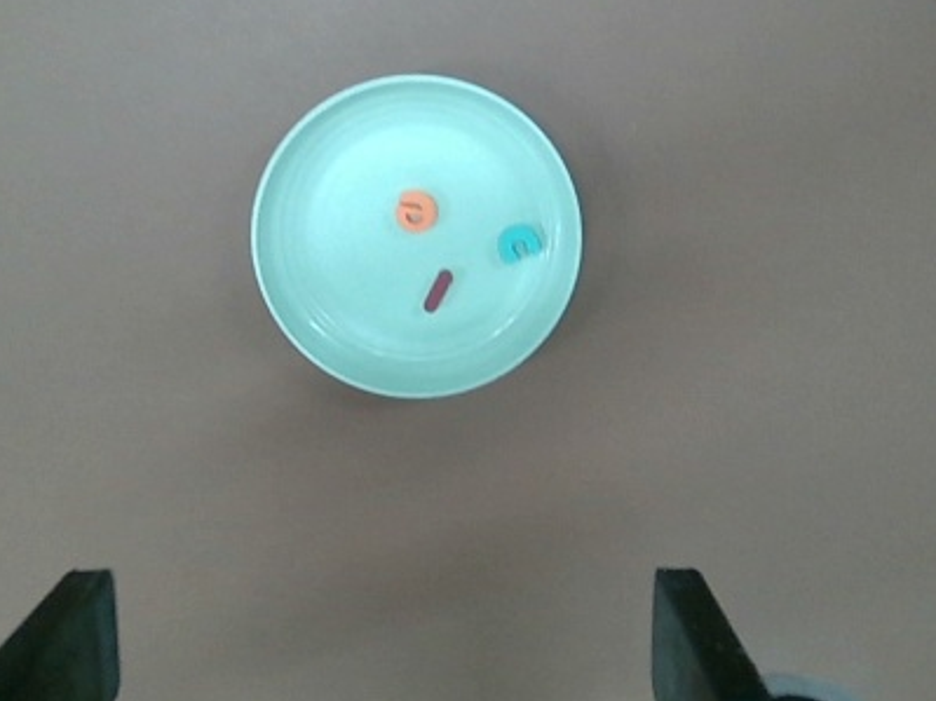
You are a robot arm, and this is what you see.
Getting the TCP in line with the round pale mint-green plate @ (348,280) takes five centimetres to the left and zero centimetres up.
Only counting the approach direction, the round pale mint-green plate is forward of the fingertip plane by forty-one centimetres.
